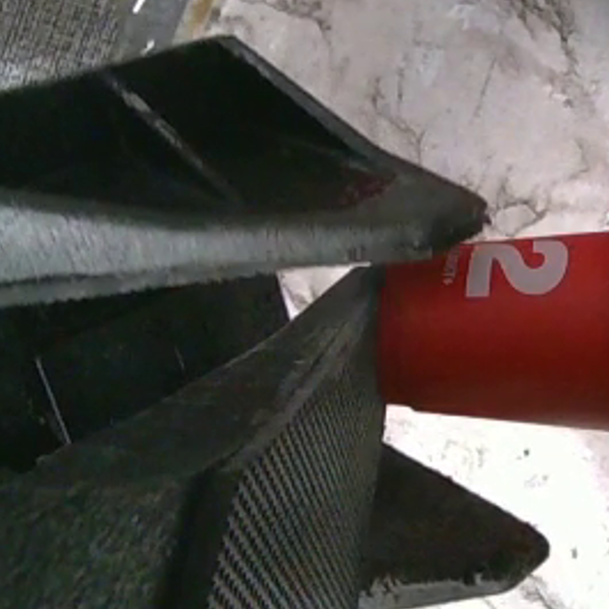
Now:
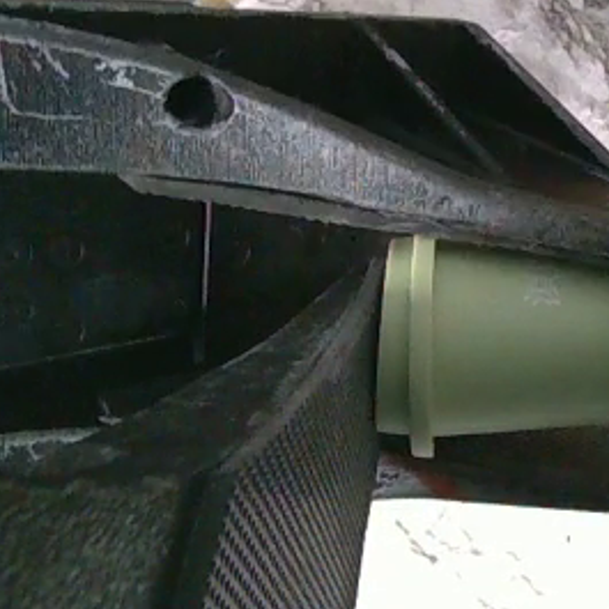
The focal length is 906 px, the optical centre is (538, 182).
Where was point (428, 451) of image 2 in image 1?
moved
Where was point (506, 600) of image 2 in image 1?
out of view
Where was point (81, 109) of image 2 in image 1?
out of view
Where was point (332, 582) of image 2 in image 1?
on the gripper
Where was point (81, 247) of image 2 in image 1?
moved
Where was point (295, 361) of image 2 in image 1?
on the gripper
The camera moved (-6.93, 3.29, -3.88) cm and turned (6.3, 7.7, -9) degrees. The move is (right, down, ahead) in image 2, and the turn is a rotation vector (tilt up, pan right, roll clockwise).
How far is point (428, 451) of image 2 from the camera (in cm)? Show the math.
Same point in image 1: it moved, so can't triangulate
Depth ≈ 13.0 cm
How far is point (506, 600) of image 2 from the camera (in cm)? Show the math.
Same point in image 1: out of view, so can't triangulate
Depth ≈ 37.1 cm
